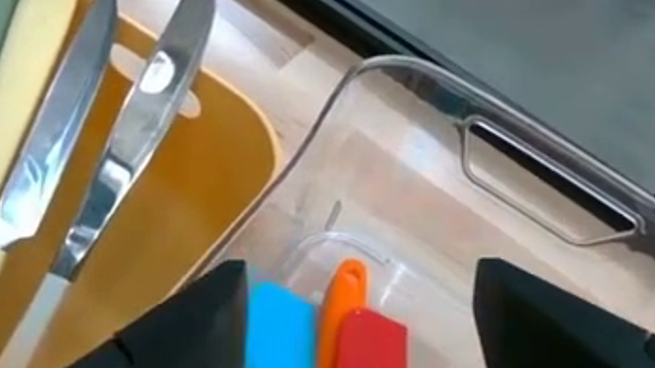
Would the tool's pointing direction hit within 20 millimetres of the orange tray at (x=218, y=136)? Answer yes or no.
No.
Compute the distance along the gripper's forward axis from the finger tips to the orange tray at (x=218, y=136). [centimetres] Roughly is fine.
14 centimetres.
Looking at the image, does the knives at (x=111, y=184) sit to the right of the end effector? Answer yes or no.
No.
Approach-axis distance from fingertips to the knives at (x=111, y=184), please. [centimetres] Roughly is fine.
11 centimetres.
